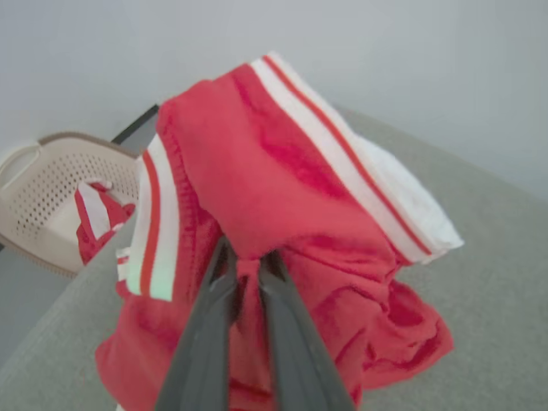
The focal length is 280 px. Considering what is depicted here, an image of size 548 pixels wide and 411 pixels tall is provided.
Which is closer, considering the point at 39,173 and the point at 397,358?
the point at 397,358

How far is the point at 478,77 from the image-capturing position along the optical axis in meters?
0.374

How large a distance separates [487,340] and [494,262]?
0.239 feet

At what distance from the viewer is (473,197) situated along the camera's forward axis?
11.80 inches

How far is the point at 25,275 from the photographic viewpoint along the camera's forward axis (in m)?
0.453

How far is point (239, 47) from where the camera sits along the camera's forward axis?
484 mm

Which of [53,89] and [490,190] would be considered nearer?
[490,190]

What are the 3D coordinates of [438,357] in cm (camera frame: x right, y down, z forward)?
(11.2, 10.3, 20.0)

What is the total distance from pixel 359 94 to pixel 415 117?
92 mm

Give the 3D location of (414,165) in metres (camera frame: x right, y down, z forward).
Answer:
(0.151, -0.044, 0.315)

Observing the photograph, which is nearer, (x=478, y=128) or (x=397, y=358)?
(x=397, y=358)

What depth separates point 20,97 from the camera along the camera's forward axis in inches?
15.92

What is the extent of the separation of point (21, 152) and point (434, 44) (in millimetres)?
657

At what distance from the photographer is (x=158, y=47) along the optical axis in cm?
57.6

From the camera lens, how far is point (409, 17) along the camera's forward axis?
1.160 ft

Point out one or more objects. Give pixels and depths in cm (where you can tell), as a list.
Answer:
- garment [283,188]
- beige perforated basket [49,188]: 50.3 cm

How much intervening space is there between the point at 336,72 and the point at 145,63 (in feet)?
1.535

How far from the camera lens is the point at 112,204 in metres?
0.527
